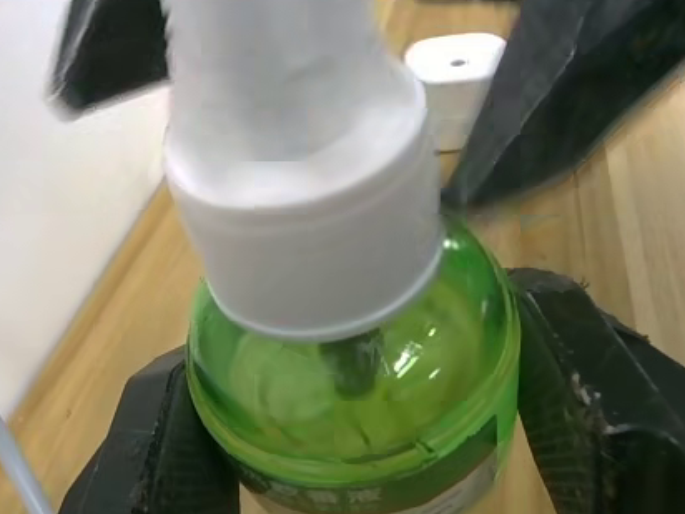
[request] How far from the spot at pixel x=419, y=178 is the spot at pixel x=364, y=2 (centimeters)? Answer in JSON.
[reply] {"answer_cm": 1.7}
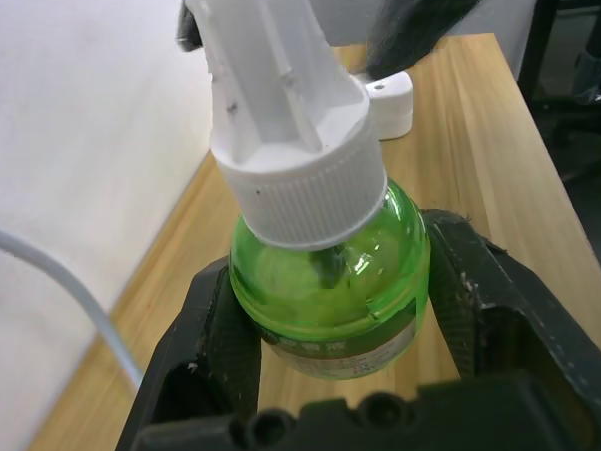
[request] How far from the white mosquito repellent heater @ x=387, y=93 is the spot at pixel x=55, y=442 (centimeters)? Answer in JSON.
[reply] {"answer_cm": 31.4}
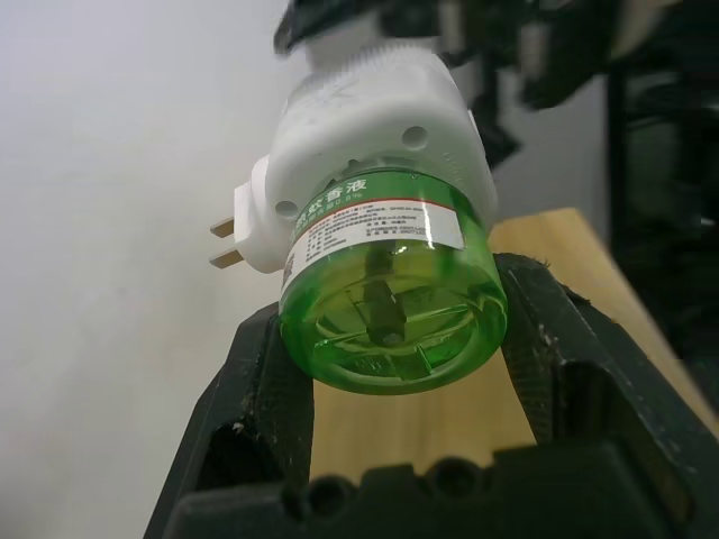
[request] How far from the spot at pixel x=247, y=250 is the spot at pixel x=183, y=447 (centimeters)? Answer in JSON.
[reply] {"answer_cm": 5.6}
